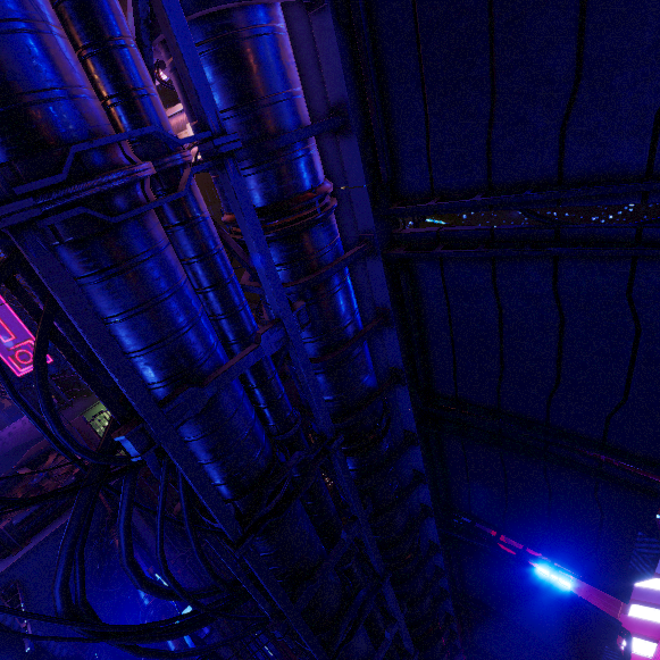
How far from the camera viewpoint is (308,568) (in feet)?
23.6

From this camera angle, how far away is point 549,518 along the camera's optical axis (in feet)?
27.2

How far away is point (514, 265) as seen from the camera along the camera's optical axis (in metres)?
5.61

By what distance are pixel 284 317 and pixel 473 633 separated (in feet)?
54.7

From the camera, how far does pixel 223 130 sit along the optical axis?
4.07 m

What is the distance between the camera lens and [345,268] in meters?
6.44

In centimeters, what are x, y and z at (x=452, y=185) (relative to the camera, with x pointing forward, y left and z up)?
(550, -184, 217)

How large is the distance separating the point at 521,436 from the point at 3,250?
8971 mm

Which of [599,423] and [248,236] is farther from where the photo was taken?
[599,423]

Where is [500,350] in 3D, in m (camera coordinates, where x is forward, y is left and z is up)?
(6.62, -3.06, -0.36)

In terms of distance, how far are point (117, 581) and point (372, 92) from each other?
18.2m

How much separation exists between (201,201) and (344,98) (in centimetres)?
255

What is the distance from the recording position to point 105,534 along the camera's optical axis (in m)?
14.2

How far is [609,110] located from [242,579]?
28.7 feet

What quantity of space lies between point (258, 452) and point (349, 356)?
2355mm

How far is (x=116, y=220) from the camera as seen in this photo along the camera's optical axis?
3473 mm

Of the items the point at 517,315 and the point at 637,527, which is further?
the point at 637,527

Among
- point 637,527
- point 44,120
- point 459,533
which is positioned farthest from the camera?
point 459,533

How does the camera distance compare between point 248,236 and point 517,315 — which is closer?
point 248,236

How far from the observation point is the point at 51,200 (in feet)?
10.5

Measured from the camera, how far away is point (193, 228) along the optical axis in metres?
5.06

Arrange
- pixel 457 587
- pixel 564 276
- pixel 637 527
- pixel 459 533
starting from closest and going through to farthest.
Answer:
pixel 564 276, pixel 637 527, pixel 459 533, pixel 457 587

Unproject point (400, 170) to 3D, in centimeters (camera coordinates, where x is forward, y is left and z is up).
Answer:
(581, -111, 253)
